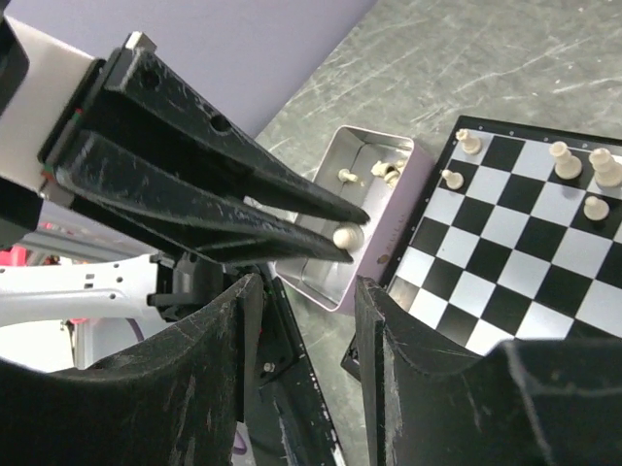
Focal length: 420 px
Measured from the camera, is point (268,249) farther than point (552,263)?
Answer:
Nope
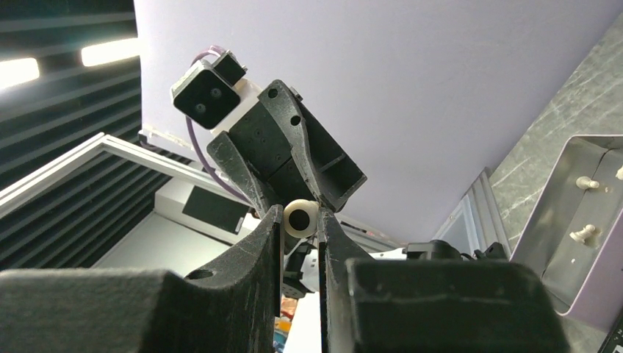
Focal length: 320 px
Measured from the camera, is point (175,237) farther than point (552,122)?
Answer:
Yep
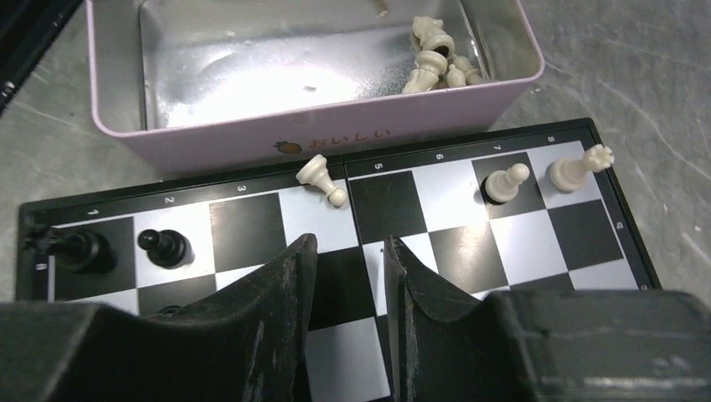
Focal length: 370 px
Measured from the camera, is point (180,107) farther than point (184,220)?
Answer:
Yep
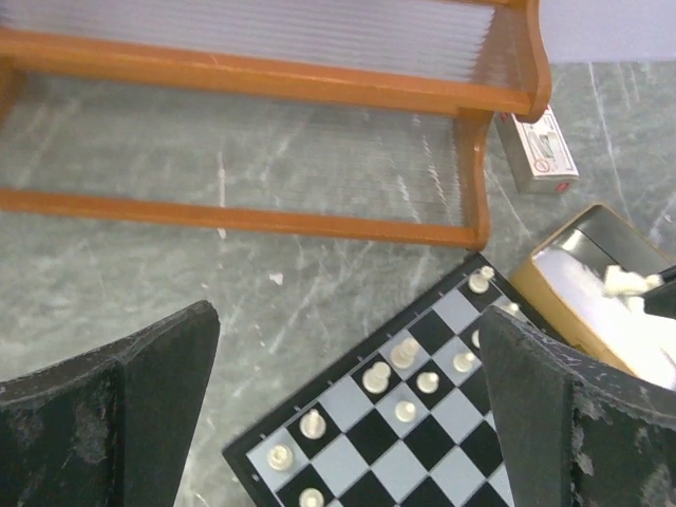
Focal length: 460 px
Measured from the camera, is point (134,90) farther than point (598,321)?
Answer:
Yep
